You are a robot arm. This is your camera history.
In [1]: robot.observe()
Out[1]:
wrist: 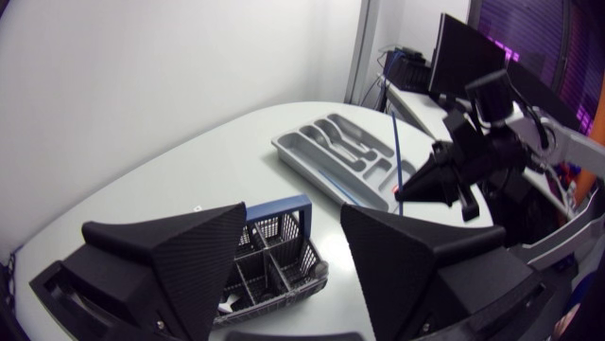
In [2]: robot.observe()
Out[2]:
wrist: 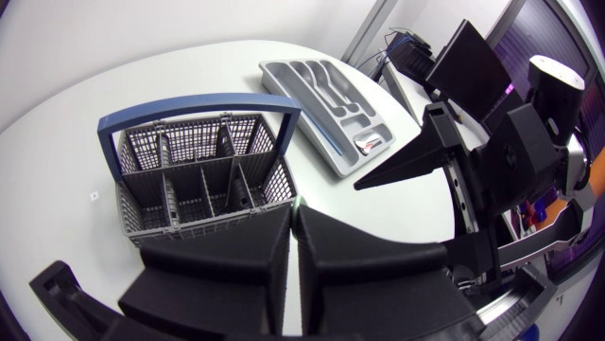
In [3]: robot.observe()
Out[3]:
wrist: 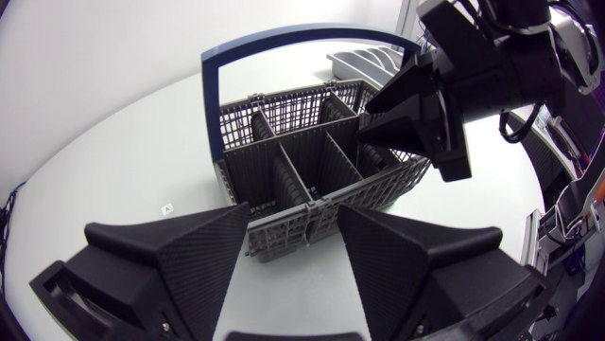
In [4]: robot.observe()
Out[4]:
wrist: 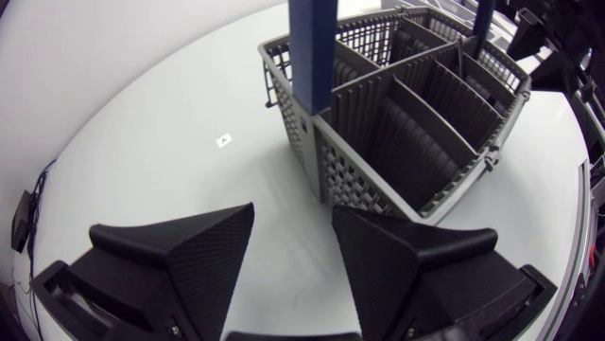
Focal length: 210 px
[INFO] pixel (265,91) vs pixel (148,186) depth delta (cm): 6.0
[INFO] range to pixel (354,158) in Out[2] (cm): 49.2
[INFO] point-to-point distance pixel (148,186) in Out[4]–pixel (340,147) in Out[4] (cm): 24.8
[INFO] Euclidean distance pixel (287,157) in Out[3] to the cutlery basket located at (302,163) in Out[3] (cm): 4.8
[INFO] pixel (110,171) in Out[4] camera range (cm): 25.6
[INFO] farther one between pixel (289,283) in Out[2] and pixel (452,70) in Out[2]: pixel (452,70) in Out[2]
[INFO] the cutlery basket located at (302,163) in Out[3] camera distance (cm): 23.6
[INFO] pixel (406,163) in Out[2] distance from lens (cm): 14.1
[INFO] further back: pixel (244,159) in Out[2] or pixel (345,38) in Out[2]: pixel (345,38) in Out[2]
